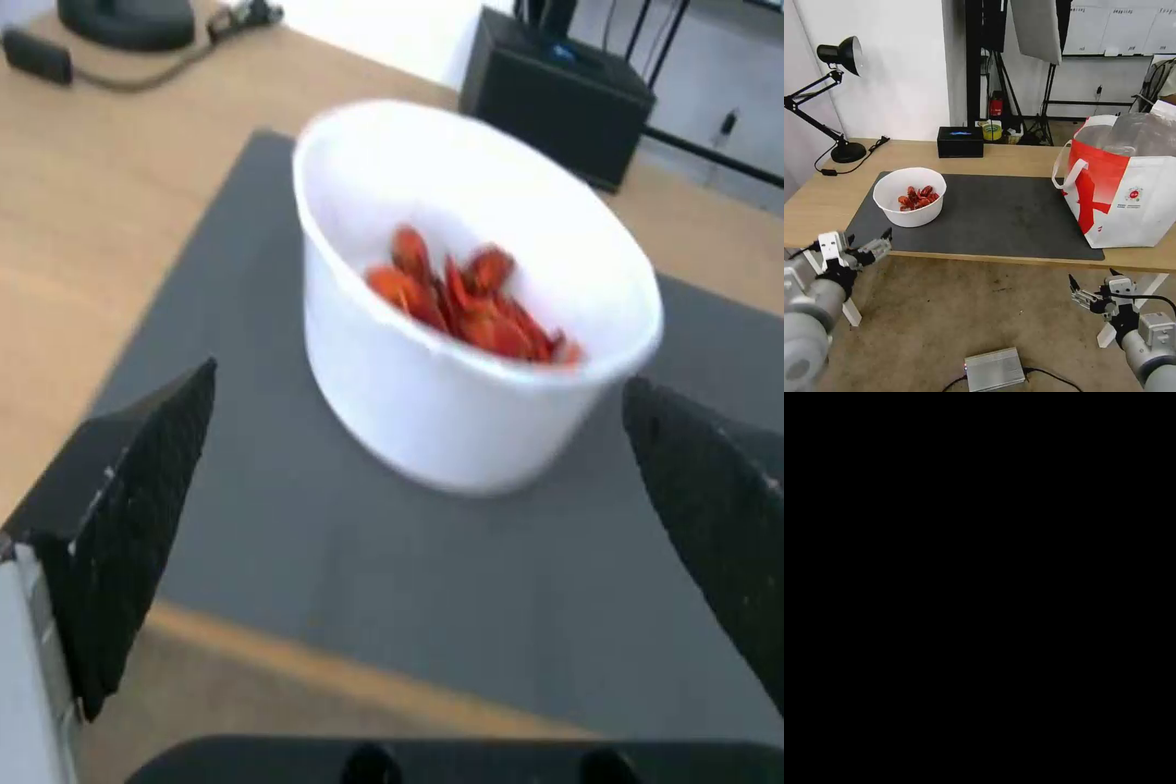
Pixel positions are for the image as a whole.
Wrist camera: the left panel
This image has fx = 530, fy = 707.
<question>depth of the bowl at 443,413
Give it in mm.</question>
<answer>That's 271 millimetres.</answer>
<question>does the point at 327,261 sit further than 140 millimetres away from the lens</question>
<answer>yes</answer>
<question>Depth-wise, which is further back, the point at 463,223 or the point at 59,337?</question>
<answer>The point at 463,223 is further.</answer>
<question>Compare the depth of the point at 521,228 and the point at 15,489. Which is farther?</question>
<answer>The point at 521,228, by depth.</answer>
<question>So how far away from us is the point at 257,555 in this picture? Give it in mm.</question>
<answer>I'd estimate 261 millimetres.</answer>
